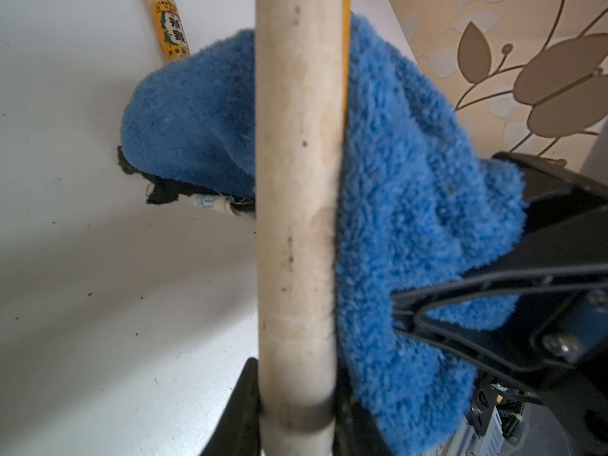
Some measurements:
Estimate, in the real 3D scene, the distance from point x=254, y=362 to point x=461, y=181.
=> 8.2 centimeters.
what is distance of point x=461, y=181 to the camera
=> 6.6 centimeters.
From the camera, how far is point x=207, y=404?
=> 17.0 centimeters.
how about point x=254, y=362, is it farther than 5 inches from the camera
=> No.
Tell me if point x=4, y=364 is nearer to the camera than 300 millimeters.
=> Yes.
